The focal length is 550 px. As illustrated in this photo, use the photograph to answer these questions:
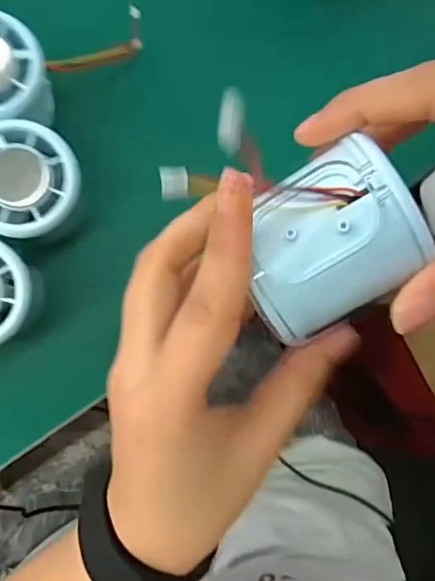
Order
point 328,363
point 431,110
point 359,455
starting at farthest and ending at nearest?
point 359,455
point 328,363
point 431,110

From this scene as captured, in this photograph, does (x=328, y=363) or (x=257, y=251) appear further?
(x=328, y=363)

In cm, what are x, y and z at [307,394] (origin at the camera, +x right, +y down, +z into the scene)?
(3.5, 4.0, 20.9)

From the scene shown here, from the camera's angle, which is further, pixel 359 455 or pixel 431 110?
pixel 359 455

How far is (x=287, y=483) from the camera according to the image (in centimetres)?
44.6

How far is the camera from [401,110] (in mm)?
167

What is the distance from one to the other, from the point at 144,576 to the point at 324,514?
249mm

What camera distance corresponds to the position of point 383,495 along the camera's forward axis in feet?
1.634

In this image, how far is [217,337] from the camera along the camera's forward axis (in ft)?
0.568

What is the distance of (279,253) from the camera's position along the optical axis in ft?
0.574

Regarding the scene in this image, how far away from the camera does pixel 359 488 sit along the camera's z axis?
47.3 centimetres

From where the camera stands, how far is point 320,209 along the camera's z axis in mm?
172

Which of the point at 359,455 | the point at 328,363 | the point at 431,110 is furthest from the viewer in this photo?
the point at 359,455

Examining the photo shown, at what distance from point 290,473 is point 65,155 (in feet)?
1.054

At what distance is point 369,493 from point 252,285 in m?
0.374

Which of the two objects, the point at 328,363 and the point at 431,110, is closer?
the point at 431,110

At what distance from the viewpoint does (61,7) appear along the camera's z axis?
15.42 inches

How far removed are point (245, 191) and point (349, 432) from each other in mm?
473

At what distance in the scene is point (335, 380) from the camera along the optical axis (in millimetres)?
586

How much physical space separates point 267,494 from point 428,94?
33.8 centimetres

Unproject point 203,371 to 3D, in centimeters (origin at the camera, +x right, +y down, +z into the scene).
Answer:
(-0.4, 2.6, 17.6)

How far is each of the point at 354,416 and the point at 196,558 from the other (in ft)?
1.287

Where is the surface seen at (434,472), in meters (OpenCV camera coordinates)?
(0.206, 0.173, 0.515)
